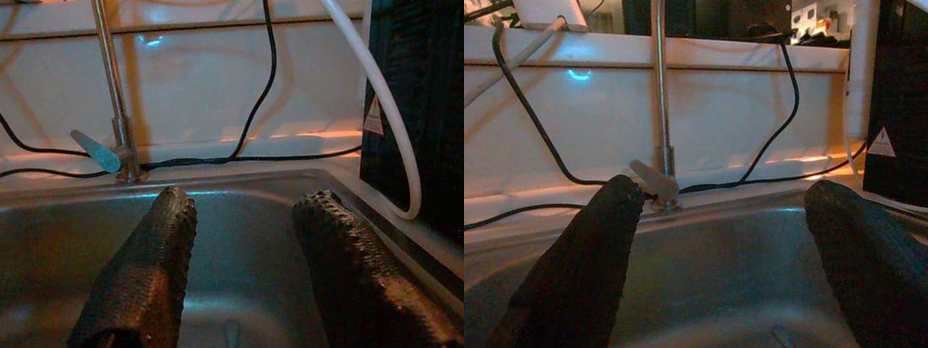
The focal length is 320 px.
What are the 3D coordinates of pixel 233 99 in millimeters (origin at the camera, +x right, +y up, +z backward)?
(1, 109, -456)

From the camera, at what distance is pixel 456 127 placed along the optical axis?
0.22 metres

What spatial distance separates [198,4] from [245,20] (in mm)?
63

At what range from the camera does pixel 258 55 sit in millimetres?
440

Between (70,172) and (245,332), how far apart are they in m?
0.33

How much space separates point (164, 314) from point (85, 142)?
0.36 meters

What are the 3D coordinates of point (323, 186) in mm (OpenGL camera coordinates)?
(107, -14, -369)

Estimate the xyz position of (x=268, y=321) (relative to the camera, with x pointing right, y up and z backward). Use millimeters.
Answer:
(44, -179, -378)

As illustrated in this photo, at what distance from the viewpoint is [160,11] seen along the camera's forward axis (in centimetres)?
38.9

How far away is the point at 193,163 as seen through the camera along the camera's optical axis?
46.4cm

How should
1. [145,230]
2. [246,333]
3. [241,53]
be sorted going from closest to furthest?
[145,230], [246,333], [241,53]

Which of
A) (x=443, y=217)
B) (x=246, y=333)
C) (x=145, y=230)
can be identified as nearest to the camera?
(x=145, y=230)

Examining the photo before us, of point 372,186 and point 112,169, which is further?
point 112,169

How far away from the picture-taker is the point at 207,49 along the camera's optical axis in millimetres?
433

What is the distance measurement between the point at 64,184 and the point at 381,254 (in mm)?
455

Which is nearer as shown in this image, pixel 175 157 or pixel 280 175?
pixel 280 175

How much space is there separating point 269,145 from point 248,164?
4.6 centimetres

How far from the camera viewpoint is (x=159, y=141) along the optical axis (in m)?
0.47

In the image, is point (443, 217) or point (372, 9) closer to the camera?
point (443, 217)

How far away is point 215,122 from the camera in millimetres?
466

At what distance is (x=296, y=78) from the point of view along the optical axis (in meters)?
0.45

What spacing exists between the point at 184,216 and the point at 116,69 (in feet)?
1.15

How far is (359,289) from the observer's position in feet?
0.22
